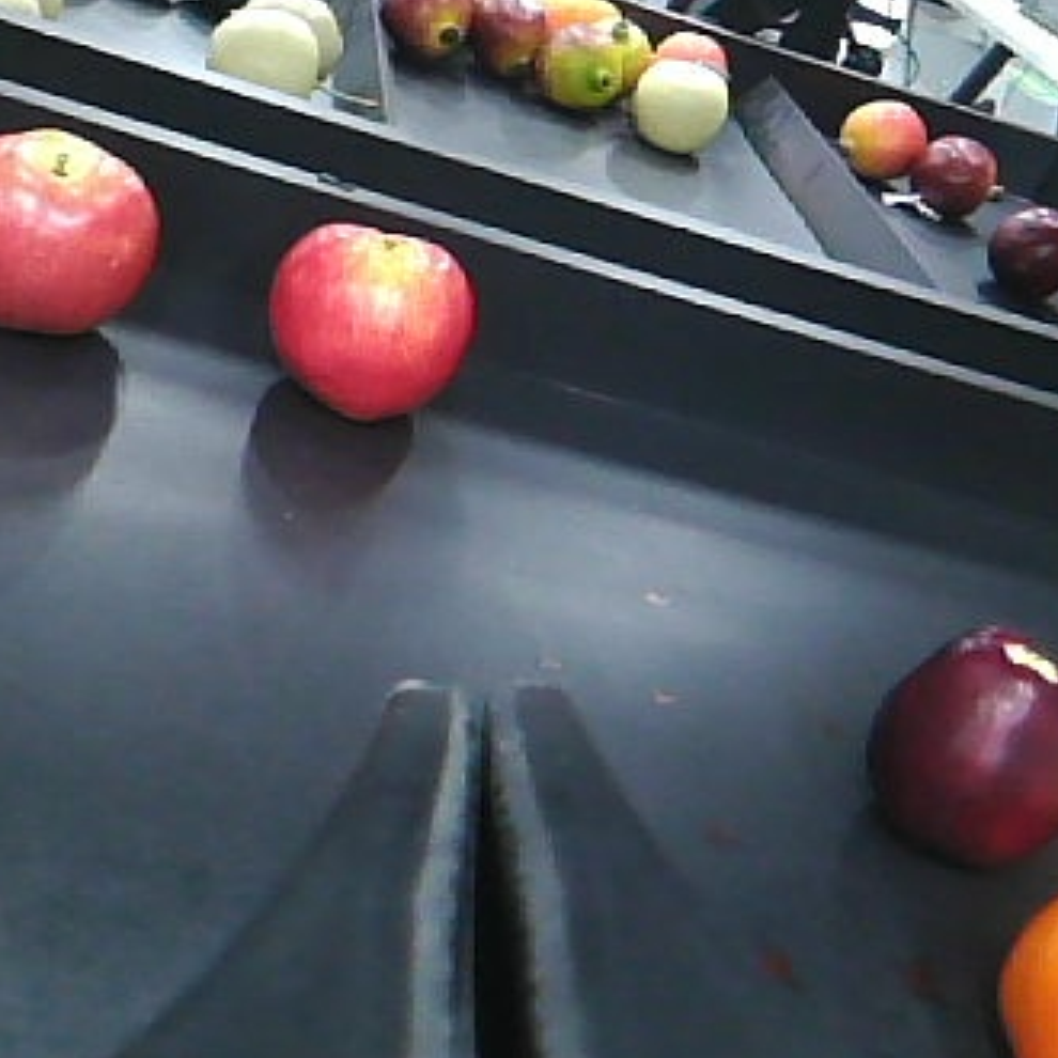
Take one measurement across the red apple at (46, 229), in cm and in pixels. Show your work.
Actual size ≈ 9.4 cm
Opposite edges: (46, 129), (46, 331)
Size in the image = 331 - 129 = 202 px
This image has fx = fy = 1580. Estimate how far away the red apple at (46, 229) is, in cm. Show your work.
Distance from the camera = focal length × actual size / size in the image = 1580 × 9.4 / 202 = 73.5 cm
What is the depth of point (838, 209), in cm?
133.2
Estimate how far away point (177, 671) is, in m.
0.562
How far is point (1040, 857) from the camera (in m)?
0.625
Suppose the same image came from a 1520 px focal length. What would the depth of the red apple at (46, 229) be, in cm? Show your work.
Distance from the camera = focal length × actual size / size in the image = 1520 × 9.4 / 202 = 70.7 cm
